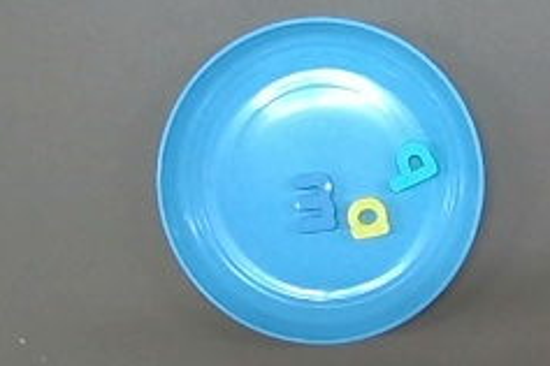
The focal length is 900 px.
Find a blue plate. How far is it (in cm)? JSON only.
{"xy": [321, 156], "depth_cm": 55.7}
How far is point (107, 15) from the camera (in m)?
0.567
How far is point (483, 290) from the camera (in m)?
0.566
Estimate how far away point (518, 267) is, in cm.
56.5
